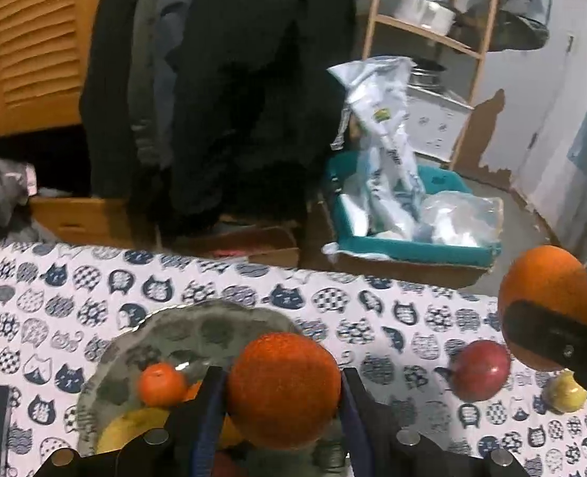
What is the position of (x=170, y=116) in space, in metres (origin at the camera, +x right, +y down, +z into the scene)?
(-0.194, -0.204, 0.475)

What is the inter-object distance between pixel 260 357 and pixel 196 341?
9.97 inches

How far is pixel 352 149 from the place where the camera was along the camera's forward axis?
700 millimetres

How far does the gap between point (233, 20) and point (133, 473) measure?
508mm

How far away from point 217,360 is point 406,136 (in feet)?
1.90

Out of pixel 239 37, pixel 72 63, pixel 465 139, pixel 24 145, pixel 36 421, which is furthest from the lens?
pixel 465 139

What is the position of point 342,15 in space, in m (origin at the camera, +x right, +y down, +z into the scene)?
(0.095, -0.427, 0.504)

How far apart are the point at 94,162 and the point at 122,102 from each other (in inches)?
5.36

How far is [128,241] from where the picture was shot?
0.77m

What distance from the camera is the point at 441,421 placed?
11.22 inches

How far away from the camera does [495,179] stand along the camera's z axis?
167.3 centimetres

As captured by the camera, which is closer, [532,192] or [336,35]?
[336,35]

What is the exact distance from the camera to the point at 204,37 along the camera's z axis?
39.4cm

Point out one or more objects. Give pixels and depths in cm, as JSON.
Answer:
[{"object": "little tangerine", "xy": [162, 384], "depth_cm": 25.1}, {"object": "yellow fruit", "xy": [131, 424], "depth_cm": 20.0}, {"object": "reddish orange", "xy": [283, 391], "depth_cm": 9.4}]

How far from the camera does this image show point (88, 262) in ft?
1.18

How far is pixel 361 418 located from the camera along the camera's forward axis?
0.260 feet

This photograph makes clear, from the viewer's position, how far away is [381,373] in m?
0.30

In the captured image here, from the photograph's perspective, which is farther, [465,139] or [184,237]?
[465,139]
